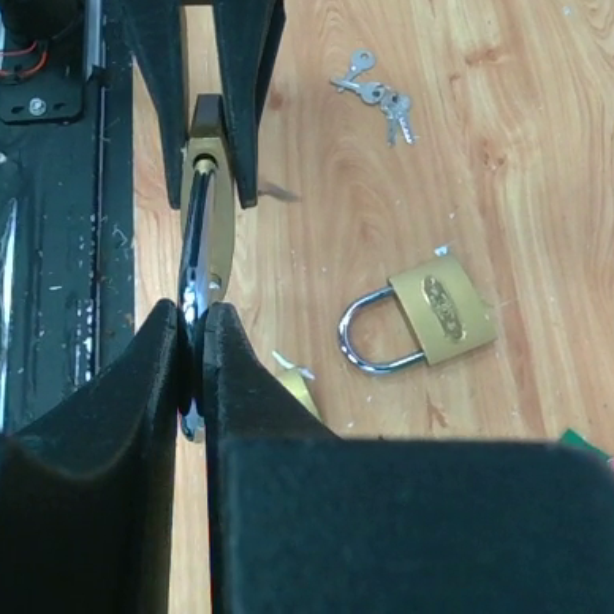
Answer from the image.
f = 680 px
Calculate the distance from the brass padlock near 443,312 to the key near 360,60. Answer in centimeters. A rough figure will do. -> 21 centimeters
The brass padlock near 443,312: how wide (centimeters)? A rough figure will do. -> 6 centimeters
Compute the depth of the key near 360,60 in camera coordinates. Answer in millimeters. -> 546 millimeters
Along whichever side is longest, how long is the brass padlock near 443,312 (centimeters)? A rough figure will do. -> 10 centimeters
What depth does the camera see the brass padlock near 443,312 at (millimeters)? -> 459 millimeters
